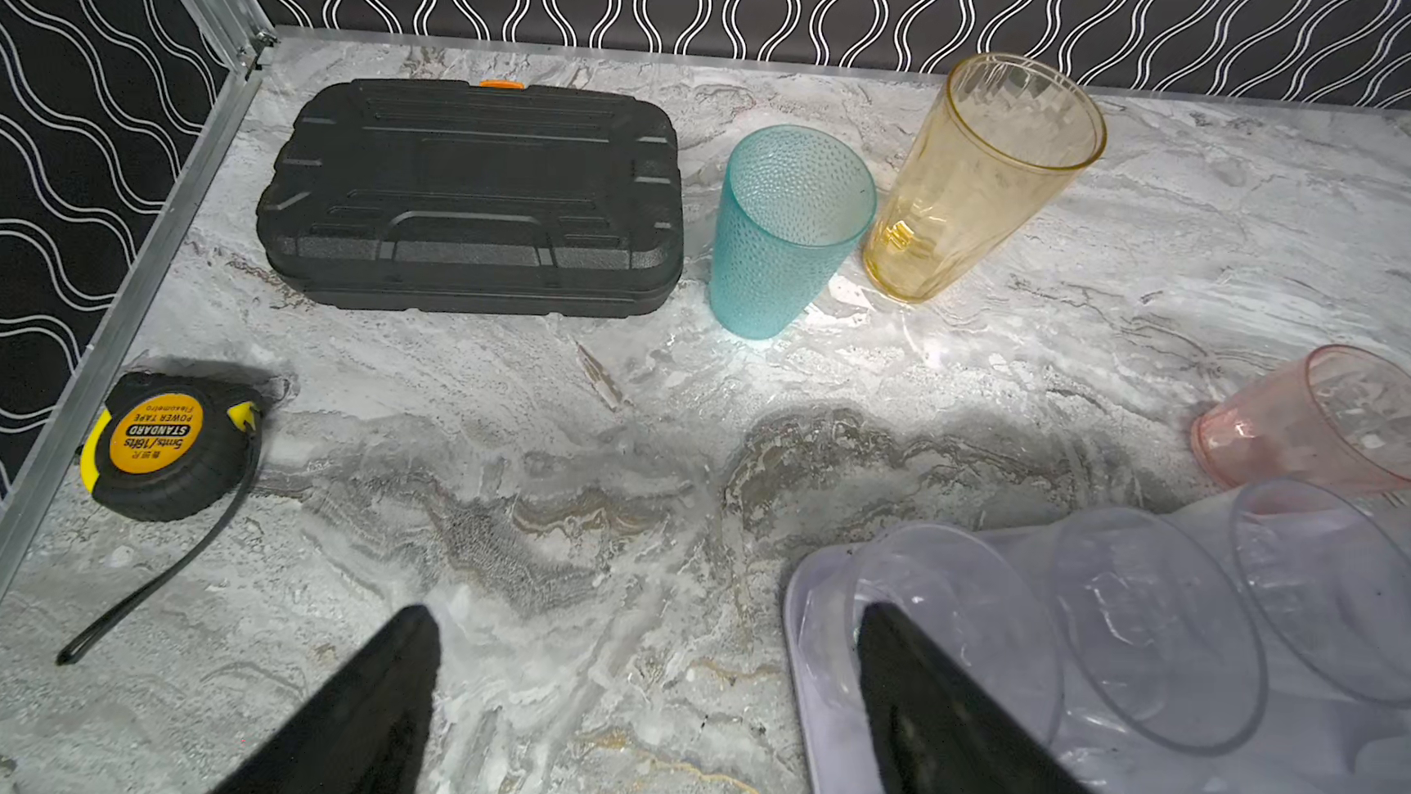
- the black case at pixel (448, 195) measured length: 24.1 centimetres
